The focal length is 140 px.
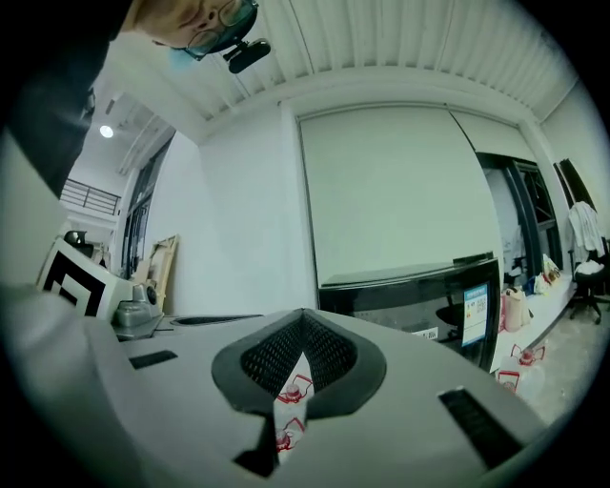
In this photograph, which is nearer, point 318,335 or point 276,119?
point 318,335

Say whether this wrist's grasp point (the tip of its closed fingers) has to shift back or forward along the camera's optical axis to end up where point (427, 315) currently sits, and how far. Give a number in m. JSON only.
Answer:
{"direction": "forward", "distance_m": 0.090}

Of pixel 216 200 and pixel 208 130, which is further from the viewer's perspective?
pixel 208 130

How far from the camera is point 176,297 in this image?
1138 millimetres

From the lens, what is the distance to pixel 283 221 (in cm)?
97.2

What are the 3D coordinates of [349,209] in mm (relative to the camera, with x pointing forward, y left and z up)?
(1005, -314, 236)

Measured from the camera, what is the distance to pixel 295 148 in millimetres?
1092

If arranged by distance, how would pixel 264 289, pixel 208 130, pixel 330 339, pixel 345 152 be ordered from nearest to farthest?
pixel 330 339 → pixel 264 289 → pixel 345 152 → pixel 208 130

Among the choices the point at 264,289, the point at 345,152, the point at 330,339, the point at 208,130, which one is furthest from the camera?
the point at 208,130

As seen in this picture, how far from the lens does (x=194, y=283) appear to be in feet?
3.589

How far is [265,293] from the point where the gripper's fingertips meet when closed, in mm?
910

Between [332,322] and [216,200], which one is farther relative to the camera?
[216,200]

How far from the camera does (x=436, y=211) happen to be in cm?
84.3

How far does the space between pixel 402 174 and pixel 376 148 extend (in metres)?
0.328

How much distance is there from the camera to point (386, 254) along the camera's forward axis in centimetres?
89.5

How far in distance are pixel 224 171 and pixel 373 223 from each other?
1407 millimetres

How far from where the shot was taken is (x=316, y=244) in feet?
3.345

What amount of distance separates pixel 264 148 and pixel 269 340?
4.697 ft

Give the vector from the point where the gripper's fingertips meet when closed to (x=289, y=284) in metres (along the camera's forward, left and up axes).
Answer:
(0.790, 0.100, -0.222)

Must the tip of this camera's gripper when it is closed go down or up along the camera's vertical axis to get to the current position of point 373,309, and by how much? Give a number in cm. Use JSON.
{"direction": "down", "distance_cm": 6.6}

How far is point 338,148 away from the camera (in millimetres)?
1110

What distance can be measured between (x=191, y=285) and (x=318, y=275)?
1.178m

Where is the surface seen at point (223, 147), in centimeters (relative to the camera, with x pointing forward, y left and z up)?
(129.5, 91.0, 104.5)

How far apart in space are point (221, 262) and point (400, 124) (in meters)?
2.045

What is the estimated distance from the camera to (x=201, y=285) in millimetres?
1070

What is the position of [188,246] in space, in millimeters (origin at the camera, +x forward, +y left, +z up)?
(1182, 1154, -46)

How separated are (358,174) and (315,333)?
1.180m
